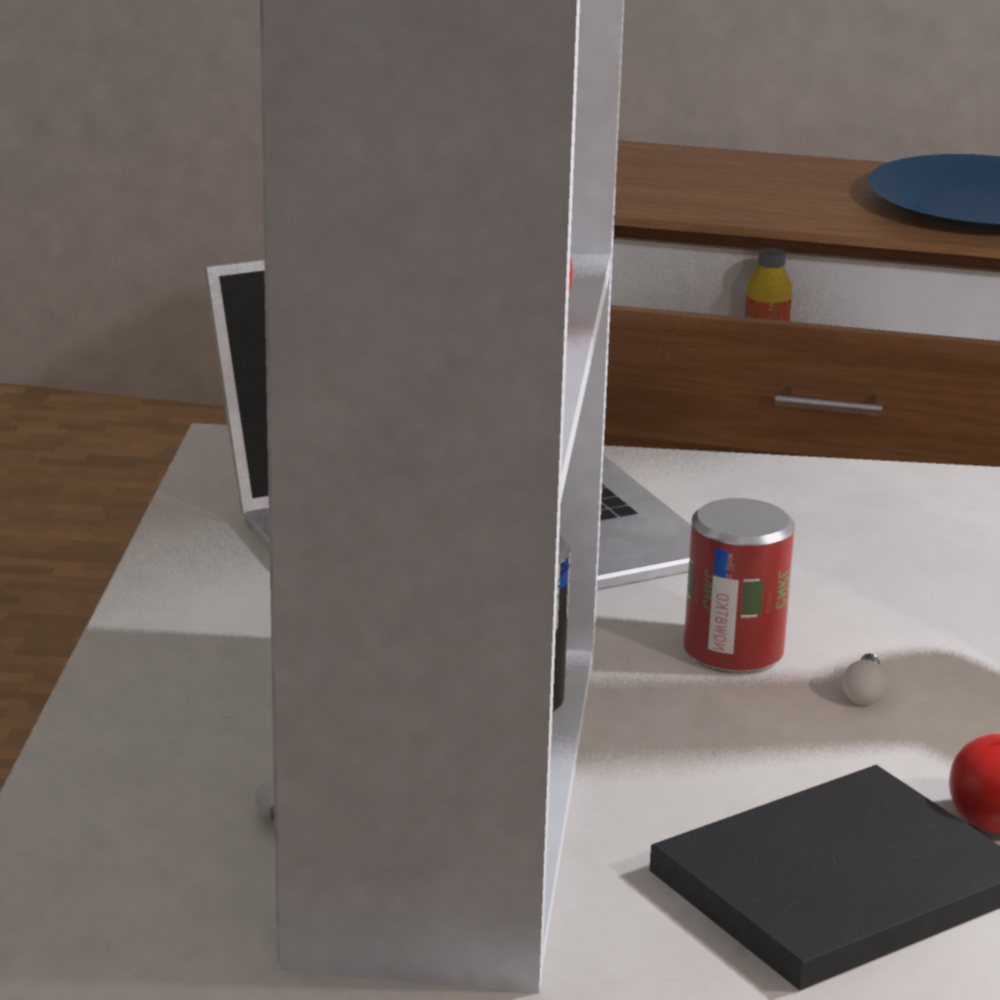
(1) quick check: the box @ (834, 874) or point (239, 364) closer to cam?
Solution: box @ (834, 874)
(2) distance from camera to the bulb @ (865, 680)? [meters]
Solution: 1.65
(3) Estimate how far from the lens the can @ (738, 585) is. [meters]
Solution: 1.67
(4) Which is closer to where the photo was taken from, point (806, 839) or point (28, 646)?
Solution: point (806, 839)
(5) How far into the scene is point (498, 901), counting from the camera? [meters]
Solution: 1.33
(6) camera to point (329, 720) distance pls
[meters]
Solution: 1.30
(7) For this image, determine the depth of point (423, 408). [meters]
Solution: 1.21
